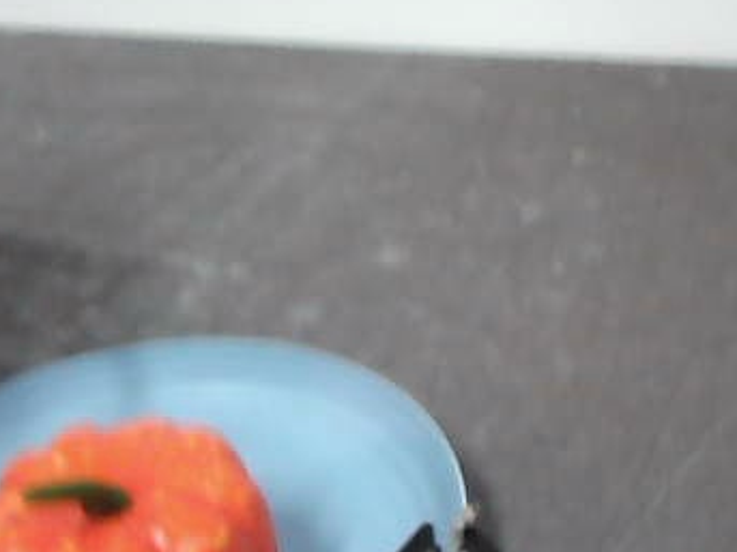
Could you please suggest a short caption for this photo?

A lone vegetable, served up

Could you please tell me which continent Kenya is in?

Africa

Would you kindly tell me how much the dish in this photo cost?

I'm afraid I can't tell its price from a photo.

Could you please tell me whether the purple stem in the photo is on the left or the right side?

Left, but the stem is green.

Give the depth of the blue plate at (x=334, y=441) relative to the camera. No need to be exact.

Roughly 14 in.

